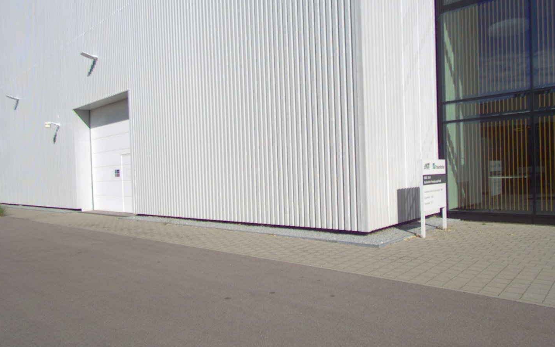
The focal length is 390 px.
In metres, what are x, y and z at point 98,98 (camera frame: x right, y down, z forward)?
(-6.90, -2.83, 15.23)

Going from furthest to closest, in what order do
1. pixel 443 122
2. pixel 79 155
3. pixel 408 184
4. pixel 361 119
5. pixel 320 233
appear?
1. pixel 79 155
2. pixel 443 122
3. pixel 408 184
4. pixel 320 233
5. pixel 361 119

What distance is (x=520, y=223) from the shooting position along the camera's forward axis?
8839 millimetres

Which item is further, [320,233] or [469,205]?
[469,205]

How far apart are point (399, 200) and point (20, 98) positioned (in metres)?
22.5

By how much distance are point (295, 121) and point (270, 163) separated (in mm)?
1177

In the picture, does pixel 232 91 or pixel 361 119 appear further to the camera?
pixel 232 91

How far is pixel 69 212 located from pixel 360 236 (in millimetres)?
14650

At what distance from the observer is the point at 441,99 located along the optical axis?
33.6ft

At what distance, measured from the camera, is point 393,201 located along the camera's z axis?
8074 millimetres

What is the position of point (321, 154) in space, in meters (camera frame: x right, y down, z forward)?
(0.93, -0.38, 8.07)

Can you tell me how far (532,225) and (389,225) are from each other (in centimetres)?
343

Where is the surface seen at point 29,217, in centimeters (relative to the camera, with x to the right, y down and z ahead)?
(-1039, 177, 1656)

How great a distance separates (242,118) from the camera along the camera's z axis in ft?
32.0

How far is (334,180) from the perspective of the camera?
7839mm

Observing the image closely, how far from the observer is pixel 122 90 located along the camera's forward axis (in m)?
14.0

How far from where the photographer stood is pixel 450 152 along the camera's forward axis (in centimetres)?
1022

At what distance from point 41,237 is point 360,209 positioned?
842 cm

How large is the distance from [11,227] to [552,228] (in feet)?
51.3

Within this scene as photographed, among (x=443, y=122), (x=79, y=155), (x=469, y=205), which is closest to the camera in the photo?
(x=443, y=122)

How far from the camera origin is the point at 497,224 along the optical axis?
8796mm

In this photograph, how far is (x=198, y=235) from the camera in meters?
8.94

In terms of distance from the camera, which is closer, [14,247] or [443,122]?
[14,247]
